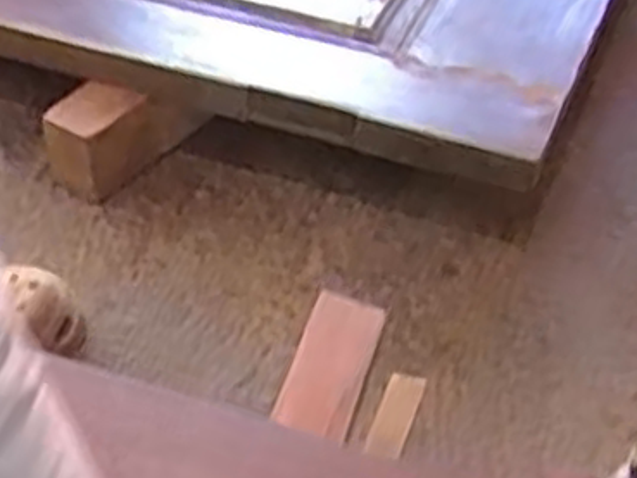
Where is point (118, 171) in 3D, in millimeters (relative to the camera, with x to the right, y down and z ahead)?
(-191, -64, 1019)

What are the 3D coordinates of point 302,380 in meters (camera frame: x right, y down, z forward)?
(-0.009, 0.082, 0.622)

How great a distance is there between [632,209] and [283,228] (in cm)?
33.1

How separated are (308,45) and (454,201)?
0.201 m

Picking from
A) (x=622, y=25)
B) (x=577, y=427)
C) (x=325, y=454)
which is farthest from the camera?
(x=622, y=25)

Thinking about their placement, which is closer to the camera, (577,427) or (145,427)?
(145,427)

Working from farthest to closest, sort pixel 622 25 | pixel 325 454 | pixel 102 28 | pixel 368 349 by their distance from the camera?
pixel 622 25
pixel 102 28
pixel 368 349
pixel 325 454

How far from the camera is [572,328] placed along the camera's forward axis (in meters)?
0.952

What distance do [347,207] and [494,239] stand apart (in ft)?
0.450

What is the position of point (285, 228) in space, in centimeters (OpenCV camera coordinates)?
(-3.2, -0.9, 103.1)

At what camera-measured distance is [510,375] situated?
90.8cm

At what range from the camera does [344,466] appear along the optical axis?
473 millimetres

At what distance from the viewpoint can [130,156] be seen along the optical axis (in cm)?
102.5

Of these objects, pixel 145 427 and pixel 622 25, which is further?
pixel 622 25

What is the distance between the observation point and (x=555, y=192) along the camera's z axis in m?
1.045

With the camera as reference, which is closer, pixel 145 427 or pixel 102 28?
pixel 145 427

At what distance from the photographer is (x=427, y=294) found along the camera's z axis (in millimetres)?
954

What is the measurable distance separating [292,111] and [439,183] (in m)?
0.144

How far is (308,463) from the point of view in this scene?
18.55 inches

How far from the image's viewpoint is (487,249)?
100.8 cm

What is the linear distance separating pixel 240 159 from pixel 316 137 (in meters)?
0.093

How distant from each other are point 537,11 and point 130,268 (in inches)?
18.65

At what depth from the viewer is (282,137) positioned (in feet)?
3.249
